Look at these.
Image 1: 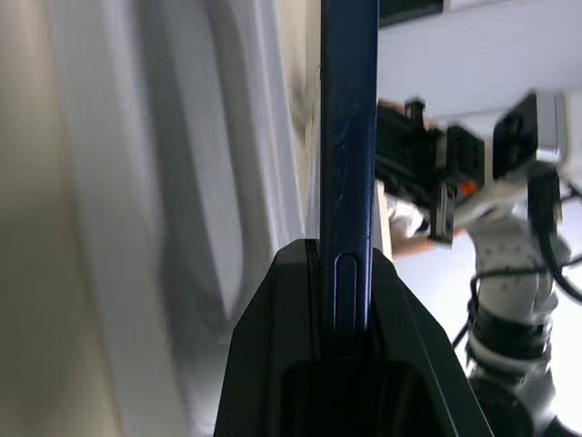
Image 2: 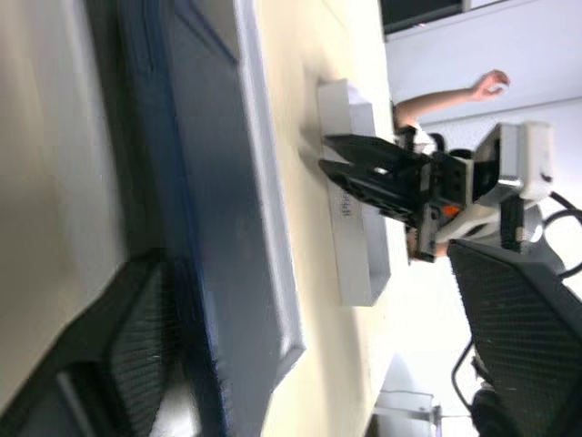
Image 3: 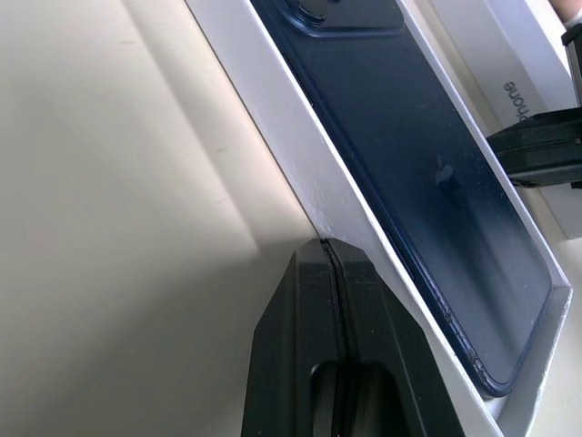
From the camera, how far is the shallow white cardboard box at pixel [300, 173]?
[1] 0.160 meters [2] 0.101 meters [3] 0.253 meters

[2] 0.101 meters

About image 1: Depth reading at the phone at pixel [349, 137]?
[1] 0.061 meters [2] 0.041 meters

[1] 0.061 meters

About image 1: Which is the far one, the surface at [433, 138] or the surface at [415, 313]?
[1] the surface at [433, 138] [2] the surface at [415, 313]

[1] the surface at [433, 138]

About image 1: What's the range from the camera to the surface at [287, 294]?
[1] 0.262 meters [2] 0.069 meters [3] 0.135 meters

[2] 0.069 meters

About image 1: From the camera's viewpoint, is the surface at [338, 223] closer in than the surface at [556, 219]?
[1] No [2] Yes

[2] Yes

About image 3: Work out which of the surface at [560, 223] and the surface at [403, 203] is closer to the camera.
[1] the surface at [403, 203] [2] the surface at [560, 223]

[1] the surface at [403, 203]

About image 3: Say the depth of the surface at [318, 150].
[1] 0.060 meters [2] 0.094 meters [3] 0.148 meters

[2] 0.094 meters

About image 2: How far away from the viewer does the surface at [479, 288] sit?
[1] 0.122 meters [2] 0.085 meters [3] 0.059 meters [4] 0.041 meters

[2] 0.085 meters

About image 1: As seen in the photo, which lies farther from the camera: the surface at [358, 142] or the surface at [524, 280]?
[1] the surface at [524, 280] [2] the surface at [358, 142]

[1] the surface at [524, 280]

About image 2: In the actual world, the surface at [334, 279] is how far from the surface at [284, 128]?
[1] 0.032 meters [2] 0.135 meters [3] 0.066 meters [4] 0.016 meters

[2] 0.135 meters

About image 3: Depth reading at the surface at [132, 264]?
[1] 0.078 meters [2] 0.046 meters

[1] 0.078 meters

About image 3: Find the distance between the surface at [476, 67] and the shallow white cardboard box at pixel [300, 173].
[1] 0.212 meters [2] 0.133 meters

[1] 0.212 meters

